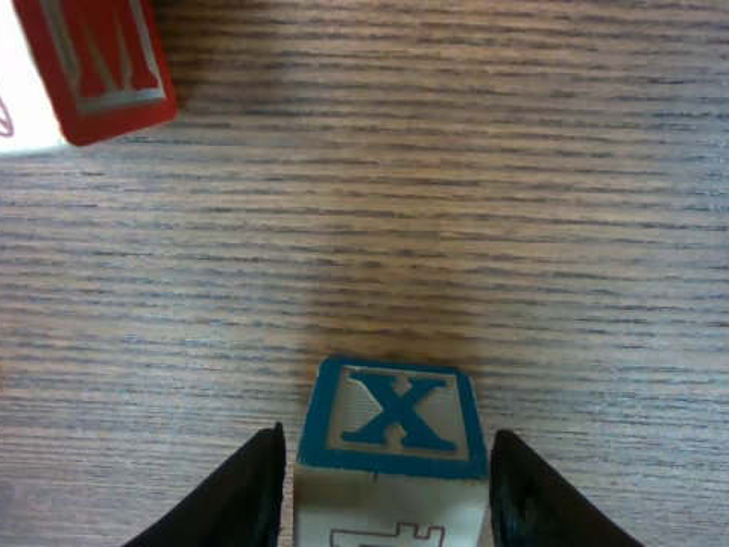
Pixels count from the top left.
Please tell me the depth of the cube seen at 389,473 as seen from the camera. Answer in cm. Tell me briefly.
The cube seen at 389,473 appears at a camera distance of 7.4 cm.
